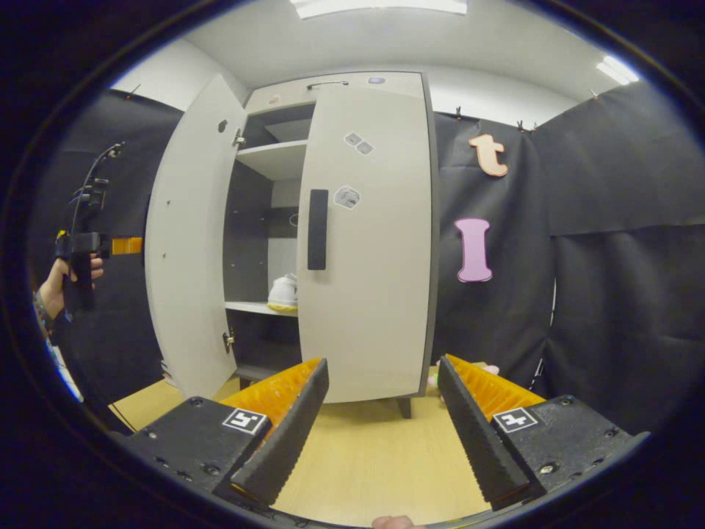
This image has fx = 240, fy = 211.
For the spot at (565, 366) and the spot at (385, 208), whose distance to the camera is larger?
the spot at (565, 366)

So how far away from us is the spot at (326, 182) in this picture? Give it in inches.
approx. 15.7 inches

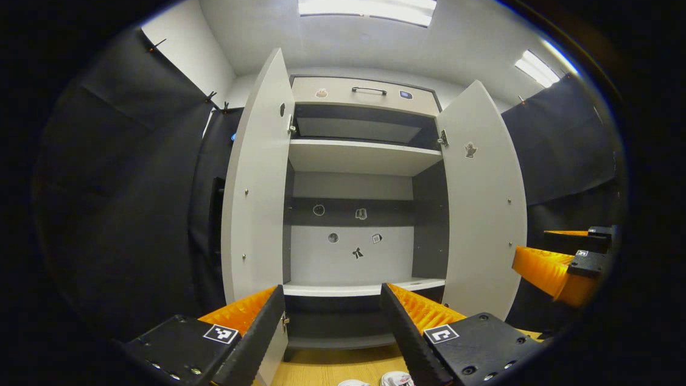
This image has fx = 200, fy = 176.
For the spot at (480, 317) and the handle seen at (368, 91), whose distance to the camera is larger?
the handle seen at (368, 91)

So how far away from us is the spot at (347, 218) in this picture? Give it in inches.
approx. 27.0 inches

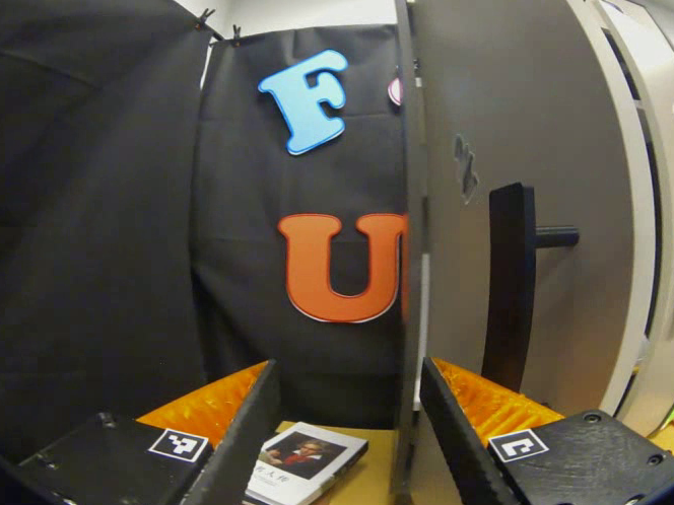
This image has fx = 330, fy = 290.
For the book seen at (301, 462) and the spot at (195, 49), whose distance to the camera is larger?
the spot at (195, 49)

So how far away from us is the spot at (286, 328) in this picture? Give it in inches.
approx. 26.6 inches

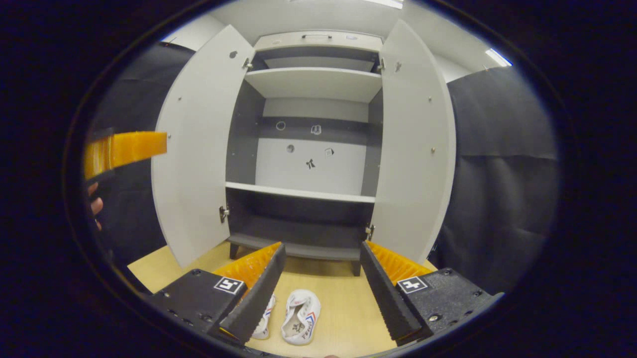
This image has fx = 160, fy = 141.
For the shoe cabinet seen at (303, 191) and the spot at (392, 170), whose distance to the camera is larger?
the shoe cabinet seen at (303, 191)

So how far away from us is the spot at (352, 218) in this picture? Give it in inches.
approx. 26.4 inches

